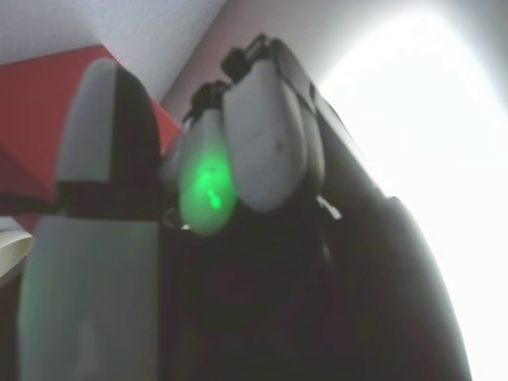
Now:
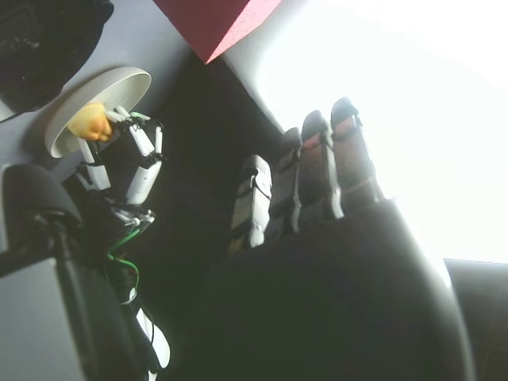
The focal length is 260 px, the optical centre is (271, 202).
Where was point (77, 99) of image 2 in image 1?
out of view
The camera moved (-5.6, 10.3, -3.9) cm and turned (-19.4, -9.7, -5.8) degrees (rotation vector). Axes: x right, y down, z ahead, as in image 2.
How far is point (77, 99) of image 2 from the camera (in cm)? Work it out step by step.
Same point in image 1: out of view, so can't triangulate
Estimated depth ≈ 34.2 cm
